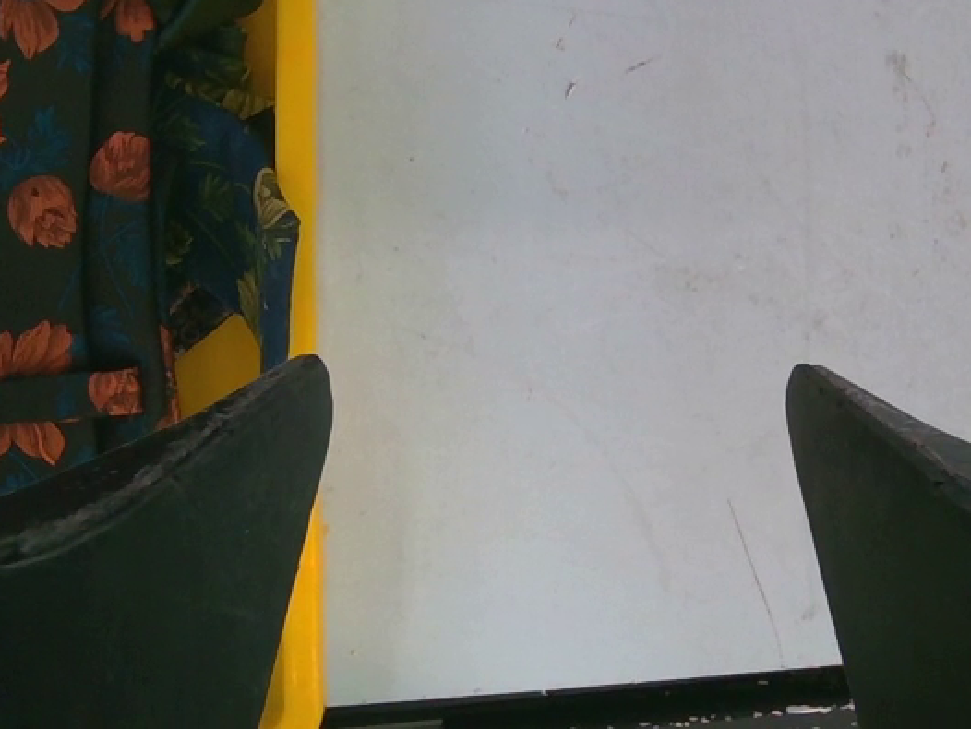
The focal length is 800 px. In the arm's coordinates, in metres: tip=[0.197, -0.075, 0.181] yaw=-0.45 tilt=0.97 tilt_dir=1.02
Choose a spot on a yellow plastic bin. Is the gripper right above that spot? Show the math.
Yellow plastic bin: at (218, 364)
Where the gripper would land: (490, 363)
Offset right in the picture ≈ -0.104 m
Offset up in the picture ≈ 0.000 m
Picture right, in the arm's axes = (cos(yaw), sin(yaw)) = (cos(-0.45), sin(-0.45)) = (0.900, -0.435)
Picture up, in the arm's axes = (-sin(yaw), cos(yaw)) = (0.435, 0.900)
Move = offset right × picture right + offset up × picture up = -0.104 × (0.900, -0.435) + 0.000 × (0.435, 0.900) = (-0.094, 0.045) m
New position = tip + move = (0.197, -0.075) + (-0.094, 0.045) = (0.103, -0.030) m
Distance to move = √((-0.094)² + 0.045²) = 0.104 m
Lined up (within 0.02 m)? 0.104 ≥ 0.02, so no
